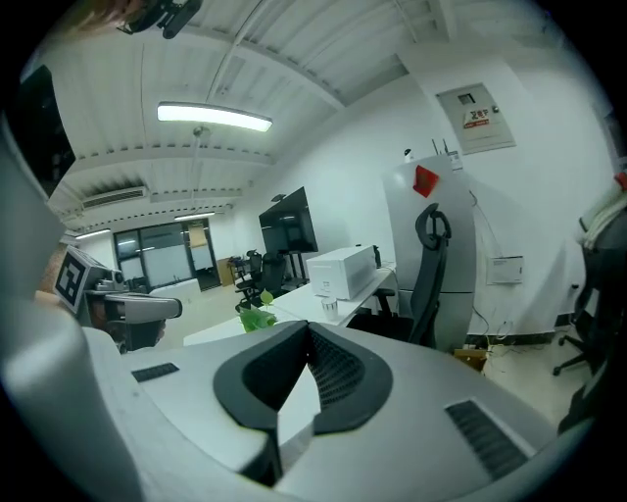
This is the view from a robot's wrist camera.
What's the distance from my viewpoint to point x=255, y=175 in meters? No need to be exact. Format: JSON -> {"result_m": 3.1}
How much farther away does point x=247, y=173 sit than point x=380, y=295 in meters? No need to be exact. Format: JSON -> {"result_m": 2.1}
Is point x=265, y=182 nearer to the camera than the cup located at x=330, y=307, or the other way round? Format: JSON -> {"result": "cup located at x=330, y=307"}
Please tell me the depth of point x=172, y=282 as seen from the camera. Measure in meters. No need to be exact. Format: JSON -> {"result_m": 3.7}
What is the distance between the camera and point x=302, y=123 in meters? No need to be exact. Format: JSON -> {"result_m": 1.8}
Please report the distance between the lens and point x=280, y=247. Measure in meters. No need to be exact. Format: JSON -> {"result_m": 2.0}
